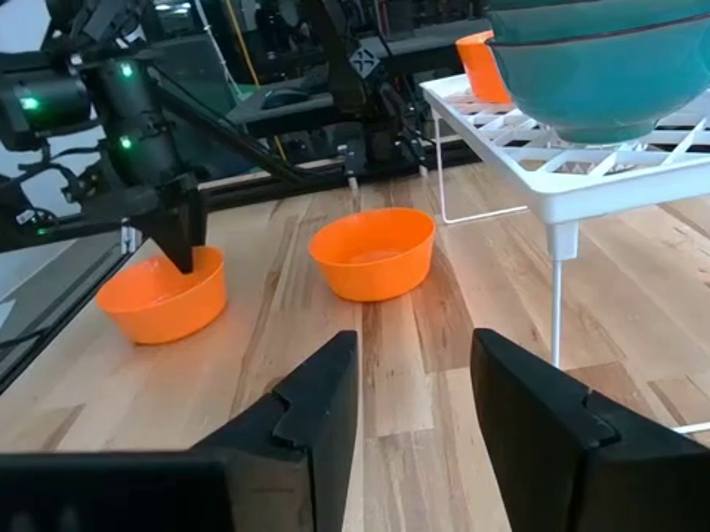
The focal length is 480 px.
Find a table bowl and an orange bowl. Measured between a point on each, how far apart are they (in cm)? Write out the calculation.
Table bowl: at (599, 83), depth: about 20.5 cm
Orange bowl: at (370, 250), depth: about 50.6 cm
Offset in the image plane: about 11.8 cm
Depth offset = 50.6 - 20.5 = 30.1 cm
Total distance = sqrt(offset in the image plane^2 + depth offset^2) = sqrt(11.8^2 + 30.1^2) = 32.3 cm
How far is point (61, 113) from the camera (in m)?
0.40
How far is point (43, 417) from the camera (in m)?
0.37
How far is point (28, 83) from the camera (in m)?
0.38
